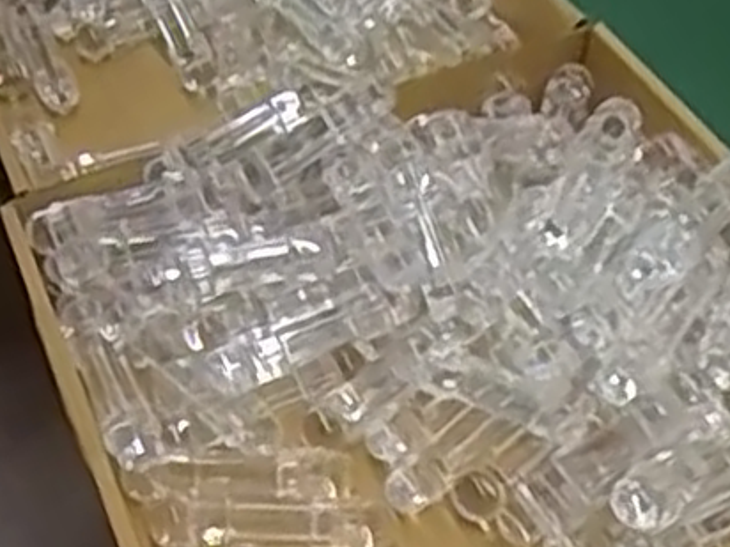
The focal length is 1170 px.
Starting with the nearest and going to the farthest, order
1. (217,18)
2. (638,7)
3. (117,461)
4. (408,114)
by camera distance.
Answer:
(117,461)
(408,114)
(217,18)
(638,7)

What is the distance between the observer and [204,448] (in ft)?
1.597

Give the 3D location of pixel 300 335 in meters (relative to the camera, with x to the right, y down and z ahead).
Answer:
(-0.028, 0.027, 0.503)

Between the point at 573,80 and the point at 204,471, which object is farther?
the point at 573,80

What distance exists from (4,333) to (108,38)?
0.321 meters

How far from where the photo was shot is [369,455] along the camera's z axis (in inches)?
19.76

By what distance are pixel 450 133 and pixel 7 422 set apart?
0.564 metres

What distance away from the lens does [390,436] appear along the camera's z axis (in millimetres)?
497

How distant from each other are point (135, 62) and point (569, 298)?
324 mm

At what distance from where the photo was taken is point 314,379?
1.656ft

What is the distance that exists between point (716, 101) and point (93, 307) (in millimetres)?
527

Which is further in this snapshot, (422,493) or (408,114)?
(408,114)

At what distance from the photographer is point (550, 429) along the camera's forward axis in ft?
1.569

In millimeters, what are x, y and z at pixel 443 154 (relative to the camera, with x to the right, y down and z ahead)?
(36, -55, 551)

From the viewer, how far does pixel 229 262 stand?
0.506 metres

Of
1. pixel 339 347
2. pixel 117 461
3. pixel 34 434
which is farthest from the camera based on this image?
pixel 34 434

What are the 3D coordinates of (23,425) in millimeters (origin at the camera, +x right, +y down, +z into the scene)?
(-288, 128, 964)

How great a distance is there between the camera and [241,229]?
0.511 m

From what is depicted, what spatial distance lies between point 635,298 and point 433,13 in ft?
0.906

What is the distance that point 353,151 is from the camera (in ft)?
1.814

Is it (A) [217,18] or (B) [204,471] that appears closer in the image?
(B) [204,471]

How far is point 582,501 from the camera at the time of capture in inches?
17.39

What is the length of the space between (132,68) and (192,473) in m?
0.295
